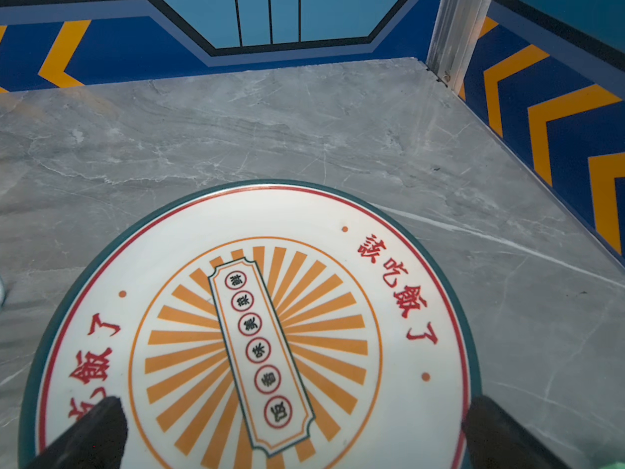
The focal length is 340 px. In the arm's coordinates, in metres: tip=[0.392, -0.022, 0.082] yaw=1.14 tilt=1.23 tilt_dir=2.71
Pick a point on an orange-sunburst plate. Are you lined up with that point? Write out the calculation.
Orange-sunburst plate: at (251, 346)
Spot straight below the gripper: (296, 450)
Gap right in the image ~ -0.020 m
Gap up in the image ~ 0.038 m
Image right, in the arm's axes = (cos(yaw), sin(yaw)) = (cos(1.14), sin(1.14)) = (0.418, 0.909)
Image up, in the arm's axes = (-sin(yaw), cos(yaw)) = (-0.909, 0.418)
Move = gap right * image right + gap up * image up = -0.020 * (0.418, 0.909) + 0.038 * (-0.909, 0.418) = (-0.043, -0.002) m
Target = tip + move = (0.392, -0.022) + (-0.043, -0.002) = (0.349, -0.024) m
Length of the move = sqrt((-0.043)**2 + (-0.002)**2) = 0.043 m
Lined up (within 0.02 m)? 0.043 >= 0.02, so no
